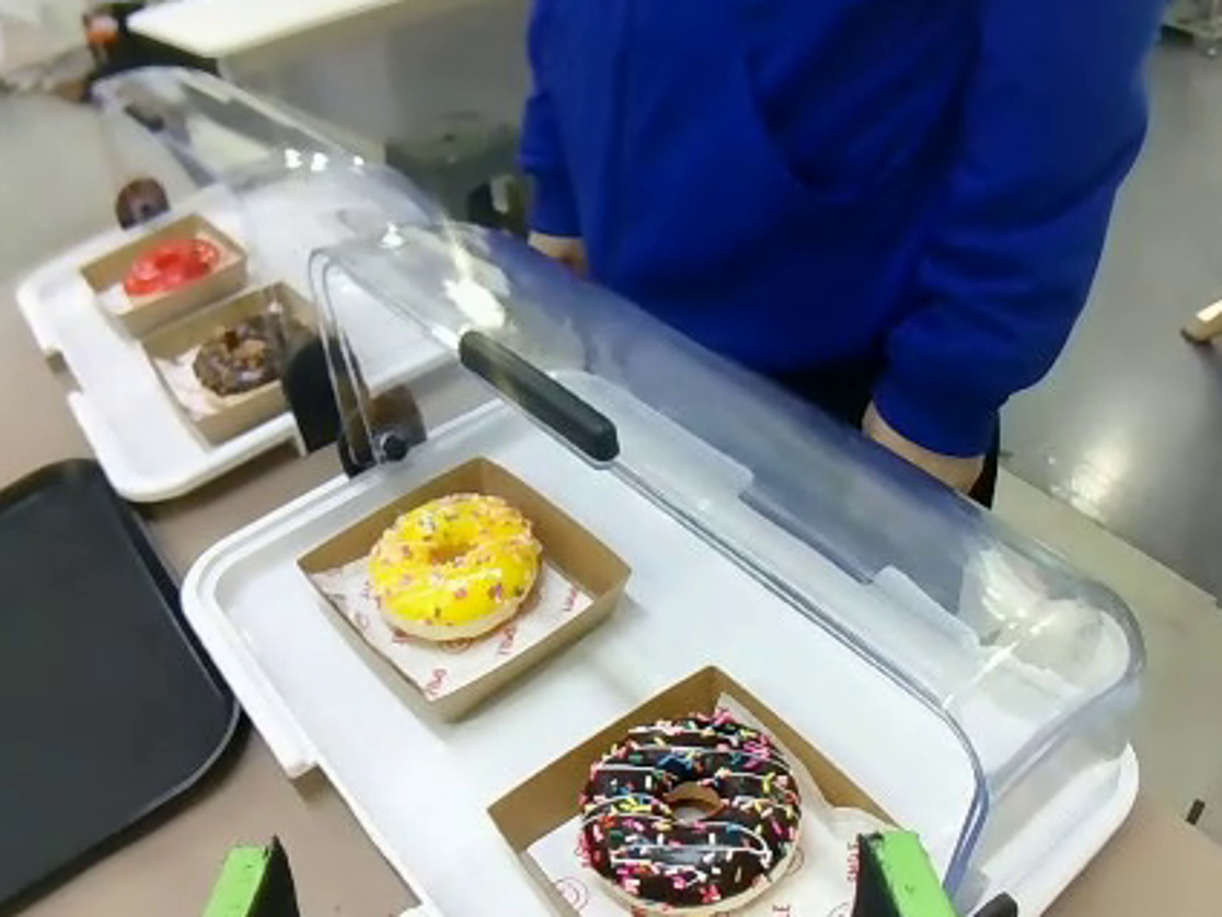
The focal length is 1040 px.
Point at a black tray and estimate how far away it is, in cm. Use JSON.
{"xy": [21, 696], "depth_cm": 54.0}
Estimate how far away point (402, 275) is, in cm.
49.0
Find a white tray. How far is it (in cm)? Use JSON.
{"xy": [151, 451], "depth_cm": 69.0}
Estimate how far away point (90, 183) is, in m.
2.921
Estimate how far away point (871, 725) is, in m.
0.494
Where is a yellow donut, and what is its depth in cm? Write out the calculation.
Position in the image: (456, 560)
Edges: (382, 605), (532, 530)
Apparent size = sqrt((532 - 382)^2 + (605 - 530)^2) = 168 px
True size ≈ 9.1 cm
Distance from the camera = focal length * true size / apparent size = 1040 * 9.1 / 168 = 56.3 cm
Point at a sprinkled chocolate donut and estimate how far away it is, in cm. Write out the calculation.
Position in the image: (727, 855)
Edges: (584, 819), (800, 806)
Apparent size = sqrt((800 - 584)^2 + (819 - 806)^2) = 216 px
True size ≈ 9.1 cm
Distance from the camera = focal length * true size / apparent size = 1040 * 9.1 / 216 = 43.8 cm
